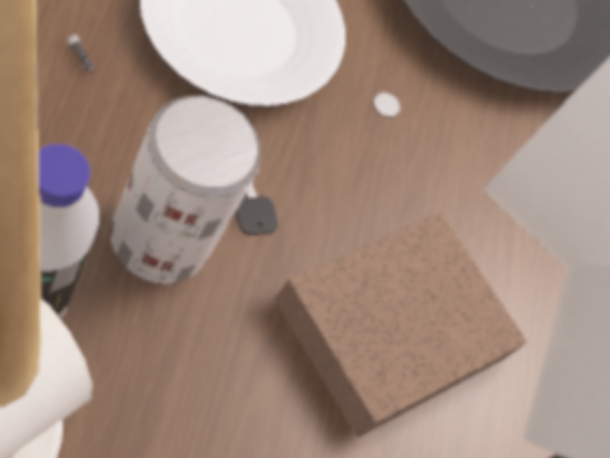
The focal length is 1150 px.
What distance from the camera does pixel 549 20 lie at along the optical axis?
3.108ft

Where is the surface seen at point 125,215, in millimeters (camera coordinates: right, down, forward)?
(-109, -8, 687)

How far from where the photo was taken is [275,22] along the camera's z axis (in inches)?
33.57

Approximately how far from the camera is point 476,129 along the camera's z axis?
873mm

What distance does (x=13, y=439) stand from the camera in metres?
0.540

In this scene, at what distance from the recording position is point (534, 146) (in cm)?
26.8

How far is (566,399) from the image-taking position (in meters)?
0.273

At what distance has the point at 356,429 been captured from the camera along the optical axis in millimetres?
718

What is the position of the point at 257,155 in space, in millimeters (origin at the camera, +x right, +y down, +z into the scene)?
(-27, -42, 647)

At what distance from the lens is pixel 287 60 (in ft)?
2.752

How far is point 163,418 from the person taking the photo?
0.684 m
